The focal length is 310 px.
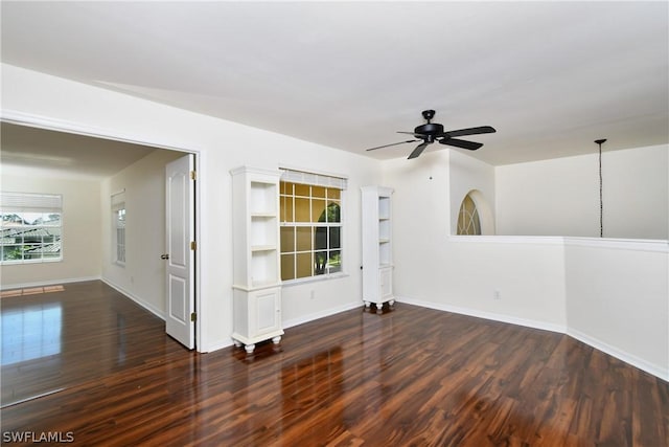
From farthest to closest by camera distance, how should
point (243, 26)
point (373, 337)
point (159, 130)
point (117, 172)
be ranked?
1. point (117, 172)
2. point (373, 337)
3. point (159, 130)
4. point (243, 26)

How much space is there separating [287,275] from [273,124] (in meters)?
1.99

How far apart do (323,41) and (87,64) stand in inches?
68.9

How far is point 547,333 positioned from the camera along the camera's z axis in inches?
149

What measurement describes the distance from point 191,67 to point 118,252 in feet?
20.0

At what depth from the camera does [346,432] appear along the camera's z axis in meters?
2.00

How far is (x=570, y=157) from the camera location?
5.41 meters

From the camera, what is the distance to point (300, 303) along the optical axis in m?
4.27

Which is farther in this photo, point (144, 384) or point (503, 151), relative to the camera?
point (503, 151)

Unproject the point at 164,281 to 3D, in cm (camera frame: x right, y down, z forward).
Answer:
(-243, 82, 439)

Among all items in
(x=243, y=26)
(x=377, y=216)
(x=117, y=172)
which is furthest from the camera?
(x=117, y=172)

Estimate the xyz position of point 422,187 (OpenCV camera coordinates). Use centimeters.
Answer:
(146, -59, 506)

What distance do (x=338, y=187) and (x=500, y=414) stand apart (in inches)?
134

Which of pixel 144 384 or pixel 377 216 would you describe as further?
pixel 377 216

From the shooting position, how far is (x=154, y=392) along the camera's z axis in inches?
98.7

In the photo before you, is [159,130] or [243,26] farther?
[159,130]

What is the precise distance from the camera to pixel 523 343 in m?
3.45

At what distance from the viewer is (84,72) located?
236cm

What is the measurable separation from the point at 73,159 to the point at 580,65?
7.13 m

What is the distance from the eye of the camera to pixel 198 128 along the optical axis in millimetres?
3256

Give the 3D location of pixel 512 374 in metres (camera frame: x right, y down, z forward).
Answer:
(1.60, 1.35, 2.75)

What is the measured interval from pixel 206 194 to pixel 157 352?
69.8 inches

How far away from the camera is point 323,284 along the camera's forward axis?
4586 mm
